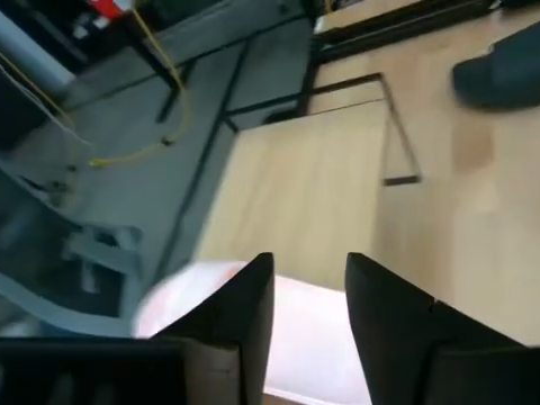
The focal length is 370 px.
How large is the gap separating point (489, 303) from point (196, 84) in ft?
9.393

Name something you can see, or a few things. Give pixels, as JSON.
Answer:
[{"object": "blurred pink slide", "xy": [197, 297]}]

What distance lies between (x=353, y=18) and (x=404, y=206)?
0.461m

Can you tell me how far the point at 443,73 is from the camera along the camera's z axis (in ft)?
1.830

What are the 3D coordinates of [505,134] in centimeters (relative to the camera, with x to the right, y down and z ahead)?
(29.6, -8.5, 44.9)

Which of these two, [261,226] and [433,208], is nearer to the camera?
[261,226]

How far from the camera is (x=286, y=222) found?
1.164ft

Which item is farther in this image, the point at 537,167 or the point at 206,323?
the point at 537,167

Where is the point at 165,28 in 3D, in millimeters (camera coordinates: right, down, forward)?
(-1027, -1714, 3613)

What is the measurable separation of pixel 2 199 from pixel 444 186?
1.201 meters

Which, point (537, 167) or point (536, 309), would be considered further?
point (537, 167)

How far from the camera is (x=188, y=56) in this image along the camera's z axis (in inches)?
126.31

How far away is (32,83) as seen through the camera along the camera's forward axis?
151.16 inches

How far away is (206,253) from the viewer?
389mm

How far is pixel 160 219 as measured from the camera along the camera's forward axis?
2.180 m

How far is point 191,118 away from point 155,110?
0.553 metres

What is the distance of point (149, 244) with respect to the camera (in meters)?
2.110

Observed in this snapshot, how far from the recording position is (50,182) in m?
3.206
